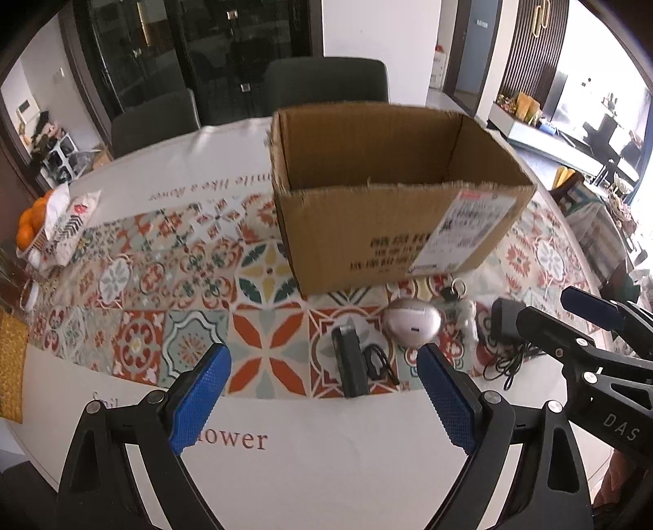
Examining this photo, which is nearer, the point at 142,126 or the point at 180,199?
the point at 180,199

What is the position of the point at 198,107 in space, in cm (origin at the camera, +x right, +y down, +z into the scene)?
(-79.5, -108.3, 118.1)

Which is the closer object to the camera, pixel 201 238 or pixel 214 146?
pixel 201 238

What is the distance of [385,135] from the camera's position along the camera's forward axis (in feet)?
0.865

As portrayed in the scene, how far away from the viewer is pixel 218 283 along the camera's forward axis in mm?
298

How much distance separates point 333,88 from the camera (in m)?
0.589

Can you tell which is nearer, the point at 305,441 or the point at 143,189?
the point at 305,441

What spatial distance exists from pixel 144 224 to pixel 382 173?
40.8cm

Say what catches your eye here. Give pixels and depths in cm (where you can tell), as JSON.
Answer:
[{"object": "patterned runner", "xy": [155, 302], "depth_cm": 28.6}, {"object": "thin black cord", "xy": [380, 363]}, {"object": "open cardboard box", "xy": [388, 219], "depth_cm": 18.3}, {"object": "silver oval case", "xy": [412, 321], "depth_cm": 23.8}, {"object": "white printed bag", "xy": [69, 228]}]

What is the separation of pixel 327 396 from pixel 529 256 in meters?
0.372

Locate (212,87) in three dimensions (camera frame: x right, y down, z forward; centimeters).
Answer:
(-67.4, -115.0, 108.3)

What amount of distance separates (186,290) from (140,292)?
0.291 feet

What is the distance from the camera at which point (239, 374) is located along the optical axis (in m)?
0.244

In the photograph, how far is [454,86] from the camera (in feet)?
7.795

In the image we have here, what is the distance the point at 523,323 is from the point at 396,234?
0.404 ft

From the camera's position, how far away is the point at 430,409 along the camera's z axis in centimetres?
21.9

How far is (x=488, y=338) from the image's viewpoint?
0.824ft

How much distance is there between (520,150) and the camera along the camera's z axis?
173.6 centimetres
